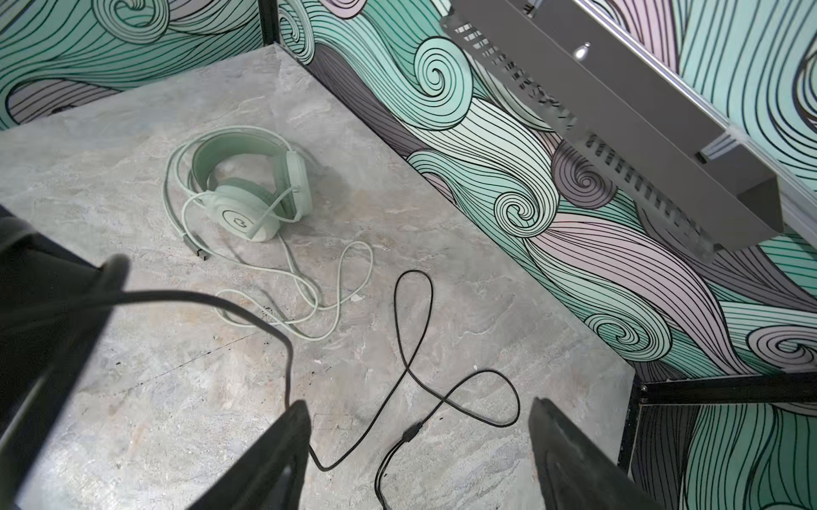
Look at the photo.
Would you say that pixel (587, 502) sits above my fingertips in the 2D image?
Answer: no
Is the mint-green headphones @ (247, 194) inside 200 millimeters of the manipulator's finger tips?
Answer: no
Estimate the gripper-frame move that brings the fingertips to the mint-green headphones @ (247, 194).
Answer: left by 248 millimeters / down by 32 millimeters / forward by 351 millimeters
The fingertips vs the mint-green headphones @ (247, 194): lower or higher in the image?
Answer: lower
